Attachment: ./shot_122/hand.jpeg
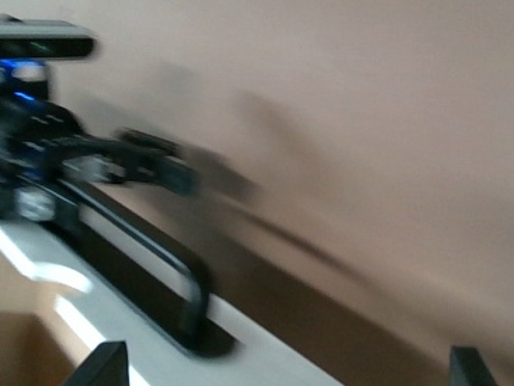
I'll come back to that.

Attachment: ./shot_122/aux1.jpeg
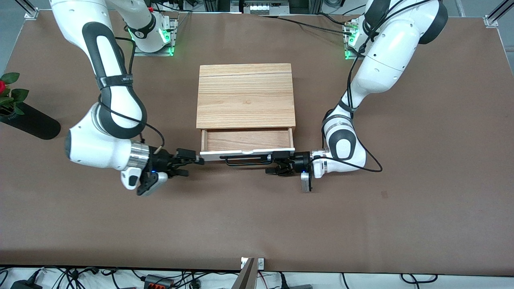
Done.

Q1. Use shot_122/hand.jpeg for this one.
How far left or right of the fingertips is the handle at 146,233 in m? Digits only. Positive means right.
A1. -0.083

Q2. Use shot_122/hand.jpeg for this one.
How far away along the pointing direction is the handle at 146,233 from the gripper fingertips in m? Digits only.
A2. 0.120

